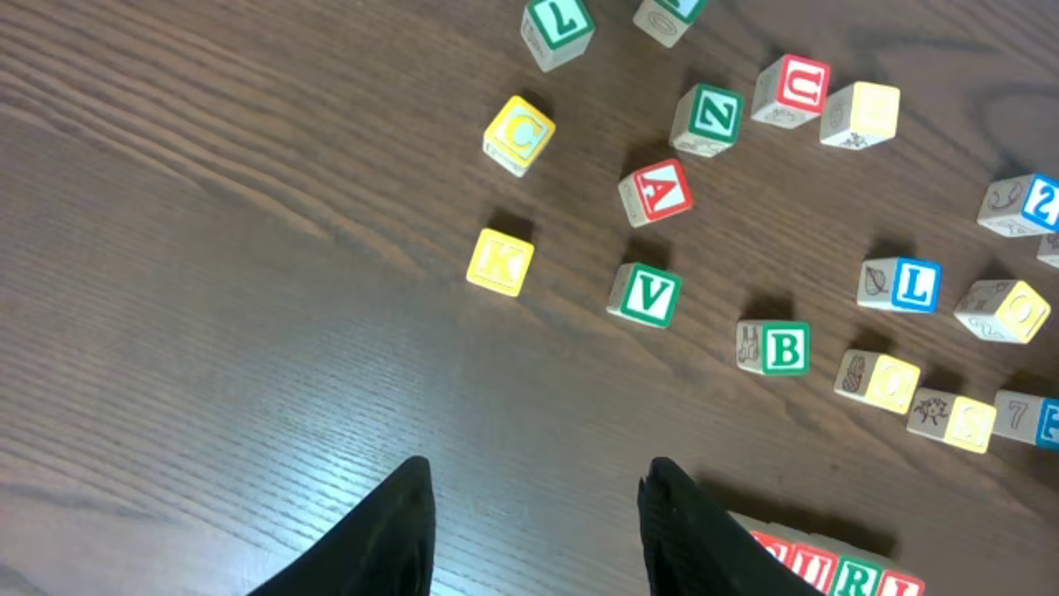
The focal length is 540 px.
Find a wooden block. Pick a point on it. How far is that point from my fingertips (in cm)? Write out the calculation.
Where the fingertips would meet: at (528, 489), depth ≈ 9.5 cm
Wooden block: at (1001, 308), depth ≈ 32.9 cm
Ahead = object depth - fingertip depth = 32.9 - 9.5 = 23.4 cm
Right of the fingertips ≈ 29.1 cm
Down from the fingertips ≈ -2.8 cm
Total distance = sqrt(ahead^2 + right^2 + down^2) = sqrt(23.4^2 + 29.1^2 + (-2.8)^2) = 37.4 cm
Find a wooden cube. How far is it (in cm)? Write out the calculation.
Location: (704, 133)
Edges: (699, 155), (716, 87)
Apparent size = sqrt((716 - 699)^2 + (155 - 87)^2) = 70 px
Physical size ≈ 3.9 cm
Distance from the camera = focal length * physical size / apparent size = 540 * 3.9 / 70 = 30.1 cm
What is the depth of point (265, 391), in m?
0.31
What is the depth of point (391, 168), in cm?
31.4
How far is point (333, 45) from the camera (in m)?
0.31
